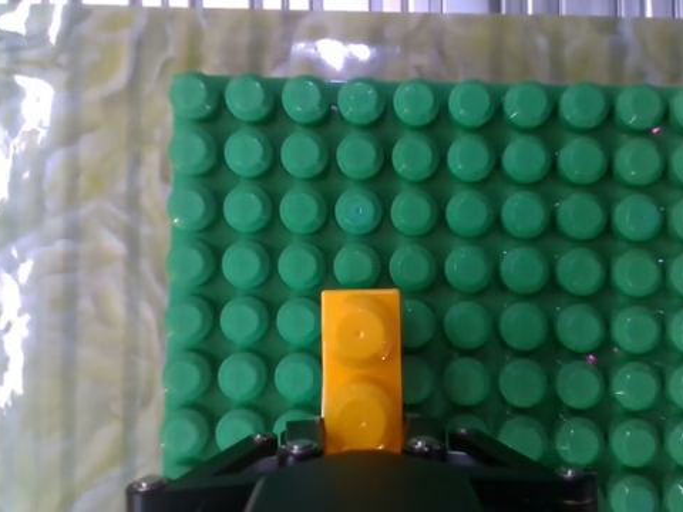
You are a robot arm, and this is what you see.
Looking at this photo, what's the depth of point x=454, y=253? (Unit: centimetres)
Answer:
about 35.8 centimetres
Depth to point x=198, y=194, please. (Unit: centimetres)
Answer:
about 36.4 centimetres
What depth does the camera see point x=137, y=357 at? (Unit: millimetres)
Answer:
about 427 millimetres
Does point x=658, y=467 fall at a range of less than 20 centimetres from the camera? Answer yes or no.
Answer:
no
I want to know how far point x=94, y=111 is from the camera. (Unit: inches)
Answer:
about 17.0 inches
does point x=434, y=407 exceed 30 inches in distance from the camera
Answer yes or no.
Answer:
no
